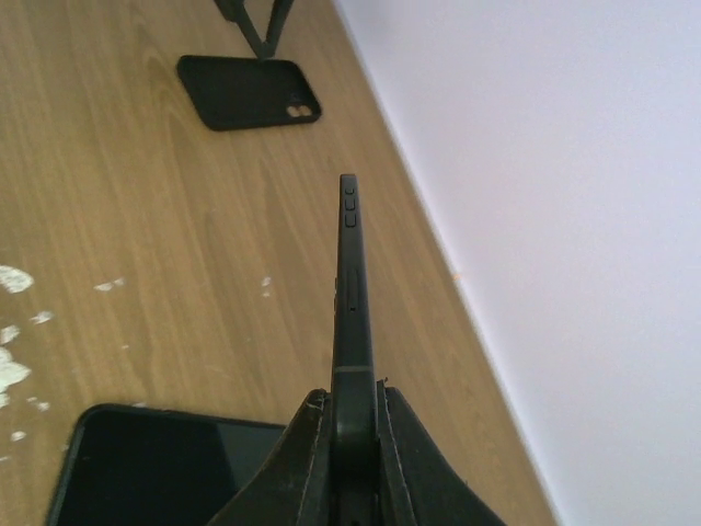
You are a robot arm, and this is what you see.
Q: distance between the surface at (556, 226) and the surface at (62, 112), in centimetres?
47.1 cm
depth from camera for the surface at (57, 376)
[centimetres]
25.7 cm
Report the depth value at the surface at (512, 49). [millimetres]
469 mm
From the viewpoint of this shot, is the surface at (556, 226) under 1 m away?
yes
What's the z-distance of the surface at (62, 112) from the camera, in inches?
12.4 in
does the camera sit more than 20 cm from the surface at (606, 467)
yes
